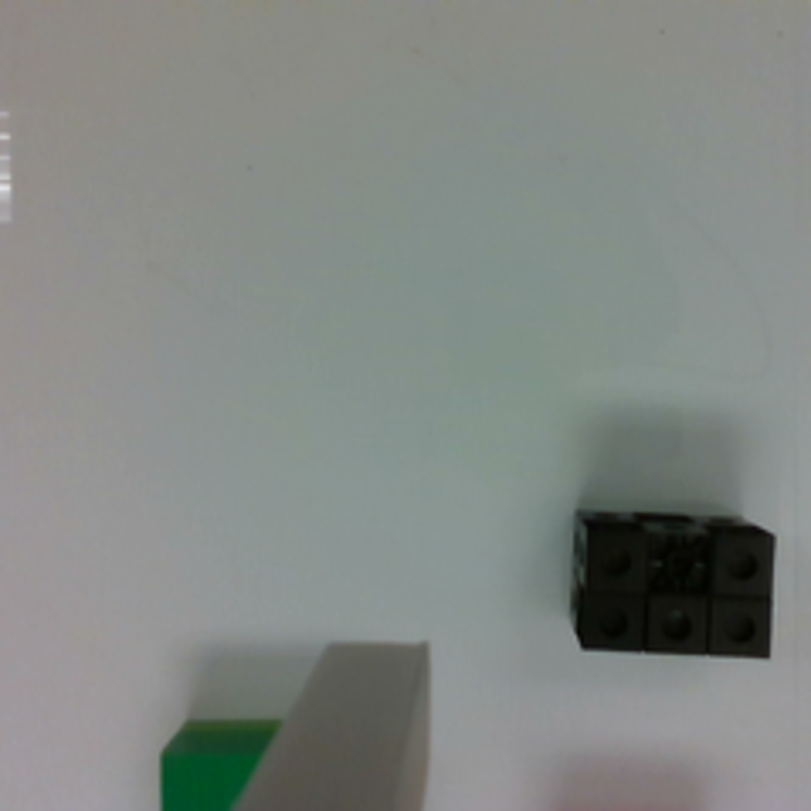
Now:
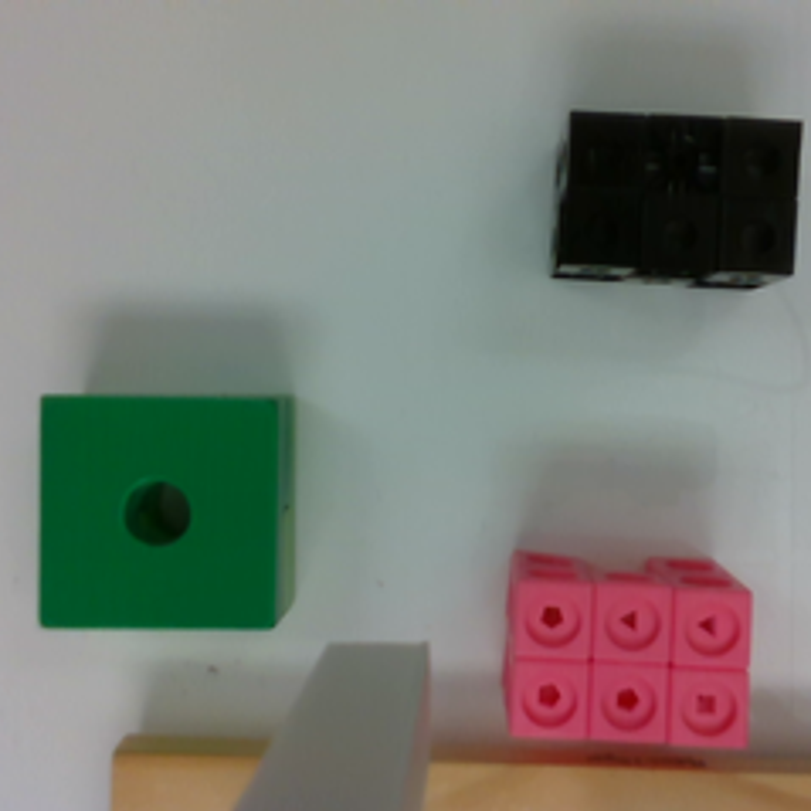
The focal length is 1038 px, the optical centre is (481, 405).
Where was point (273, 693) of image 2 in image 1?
out of view
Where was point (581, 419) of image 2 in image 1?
[599, 735]
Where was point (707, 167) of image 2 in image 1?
[700, 564]
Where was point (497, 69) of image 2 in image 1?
[524, 446]
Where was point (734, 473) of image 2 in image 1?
[726, 778]
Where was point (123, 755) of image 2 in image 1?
out of view
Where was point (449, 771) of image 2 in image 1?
out of view
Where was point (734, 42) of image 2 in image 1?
[720, 421]
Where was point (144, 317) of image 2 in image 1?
[236, 657]
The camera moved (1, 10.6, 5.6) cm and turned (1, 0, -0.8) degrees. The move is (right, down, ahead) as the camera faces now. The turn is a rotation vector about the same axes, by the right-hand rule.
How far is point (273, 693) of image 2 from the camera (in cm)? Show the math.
Same point in image 1: out of view, so can't triangulate
Depth by eye ≈ 26.9 cm
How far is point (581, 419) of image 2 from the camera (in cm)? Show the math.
Same point in image 1: (599, 735)
Lens distortion: small
With the camera's turn undone = (599, 735) rotated by (-1, 0, 0.8) degrees = (595, 757)
Disparity in y = 757 - 419 = 338 px
Pixels from centre = 757 - 405 = 352 px
Depth = (focal length * move down - pixels from centre * move ahead) / disparity = (1038 * 10.6 - 352 * 5.6) / 338 = (11002.8 - 1971.2) / 338 = 9031.6 / 338 = 26.7 cm
